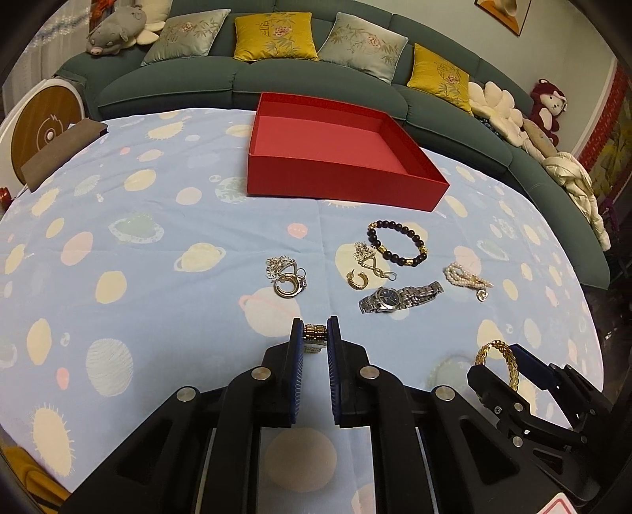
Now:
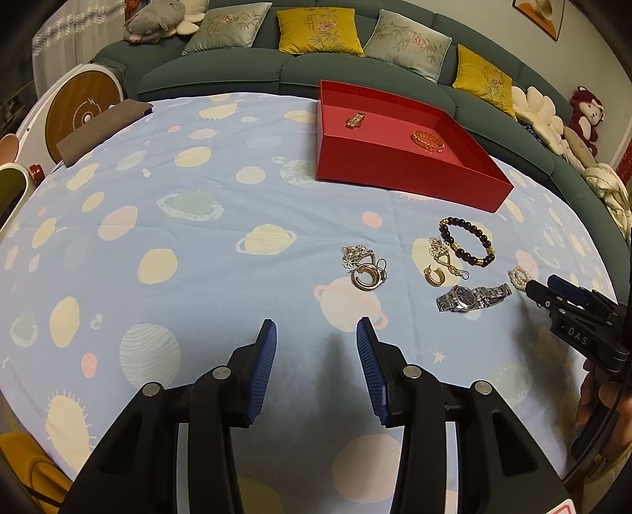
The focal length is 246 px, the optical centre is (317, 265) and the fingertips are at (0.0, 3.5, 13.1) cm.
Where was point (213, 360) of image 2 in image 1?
[159, 367]
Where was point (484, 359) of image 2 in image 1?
[412, 357]
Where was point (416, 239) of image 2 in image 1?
[341, 245]
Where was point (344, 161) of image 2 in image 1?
[272, 177]
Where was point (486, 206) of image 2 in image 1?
[422, 206]
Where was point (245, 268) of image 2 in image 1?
[181, 284]
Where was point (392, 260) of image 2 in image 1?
[315, 268]
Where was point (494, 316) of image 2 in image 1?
[424, 314]
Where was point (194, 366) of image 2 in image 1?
[145, 373]
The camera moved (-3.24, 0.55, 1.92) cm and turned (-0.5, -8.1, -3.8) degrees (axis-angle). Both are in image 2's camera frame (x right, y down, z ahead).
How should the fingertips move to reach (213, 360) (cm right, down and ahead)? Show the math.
Match in image 1: (159, 367)
Lens distortion: too large to triangulate
Depth ≈ 12.9 cm
Right of the camera ≈ -6.2 cm
Down from the camera ≈ 5.6 cm
From the fingertips = (right, down, depth) - fingertips = (-6.2, 5.6, 12.9) - (0.0, 3.5, 13.1) = (-6.2, 2.1, -0.2) cm
Would the fingertips close on that exact spot? no
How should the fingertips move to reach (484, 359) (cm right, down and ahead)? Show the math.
Match in image 1: (412, 357)
Lens distortion: too large to triangulate
Depth ≈ 14.8 cm
Right of the camera ≈ 12.9 cm
Down from the camera ≈ 7.3 cm
From the fingertips = (right, down, depth) - fingertips = (12.9, 7.3, 14.8) - (0.0, 3.5, 13.1) = (12.9, 3.8, 1.7) cm
Would the fingertips close on that exact spot? no
